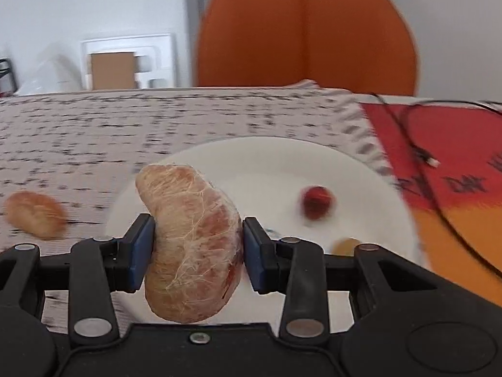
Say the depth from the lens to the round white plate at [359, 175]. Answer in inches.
Depth: 10.1 in.
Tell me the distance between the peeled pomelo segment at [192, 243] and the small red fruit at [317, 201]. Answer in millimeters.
It's about 162 mm.
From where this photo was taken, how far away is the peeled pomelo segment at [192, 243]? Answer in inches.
Depth: 4.7 in.
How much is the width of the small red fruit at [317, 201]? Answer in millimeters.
I'd say 27 mm.
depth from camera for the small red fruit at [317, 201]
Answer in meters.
It's 0.253 m away.
